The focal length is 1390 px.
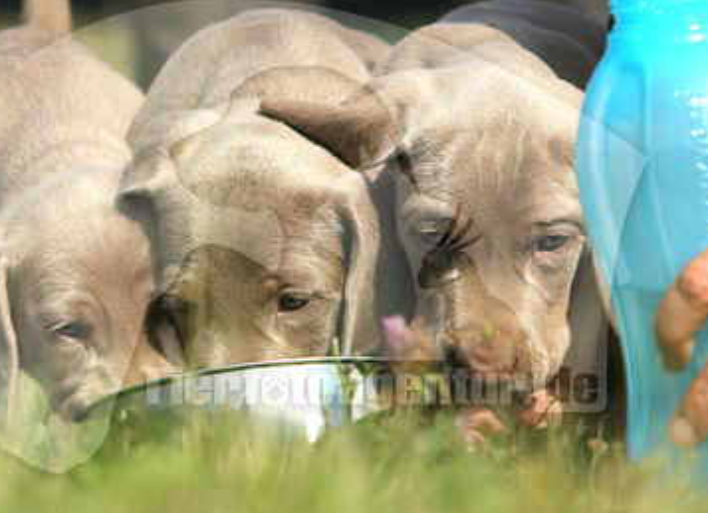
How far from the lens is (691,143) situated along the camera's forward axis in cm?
184

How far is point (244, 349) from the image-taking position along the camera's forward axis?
215 centimetres

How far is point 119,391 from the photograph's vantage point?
213cm

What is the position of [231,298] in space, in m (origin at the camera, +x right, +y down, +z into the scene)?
(-0.19, 0.06, 2.14)

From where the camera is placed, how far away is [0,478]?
72.3 inches

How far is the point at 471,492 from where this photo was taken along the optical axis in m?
1.78

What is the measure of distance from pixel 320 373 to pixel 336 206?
27cm

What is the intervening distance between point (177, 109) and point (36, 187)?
0.29 metres

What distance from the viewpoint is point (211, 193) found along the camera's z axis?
7.17 feet

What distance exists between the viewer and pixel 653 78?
1836mm

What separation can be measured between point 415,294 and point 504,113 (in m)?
0.32

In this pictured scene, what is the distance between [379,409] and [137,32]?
1238mm

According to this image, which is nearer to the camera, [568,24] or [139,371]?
[139,371]

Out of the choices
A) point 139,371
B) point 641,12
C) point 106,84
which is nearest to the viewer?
point 641,12

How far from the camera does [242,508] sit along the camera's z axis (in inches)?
67.4

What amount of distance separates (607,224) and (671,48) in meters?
0.26

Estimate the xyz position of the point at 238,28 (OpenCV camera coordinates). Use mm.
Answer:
(-215, -426, 2599)

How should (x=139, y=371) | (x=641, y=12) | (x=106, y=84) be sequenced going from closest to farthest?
(x=641, y=12), (x=139, y=371), (x=106, y=84)

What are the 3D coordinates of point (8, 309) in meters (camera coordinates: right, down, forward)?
(-0.57, 0.09, 2.26)

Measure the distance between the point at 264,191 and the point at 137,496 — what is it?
0.61 meters

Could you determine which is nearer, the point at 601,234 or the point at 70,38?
the point at 601,234

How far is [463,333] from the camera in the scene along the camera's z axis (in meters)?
2.09
